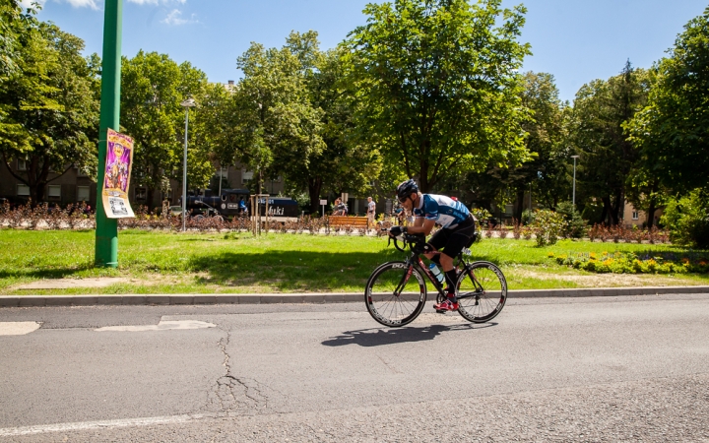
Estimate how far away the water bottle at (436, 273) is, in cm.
665.2
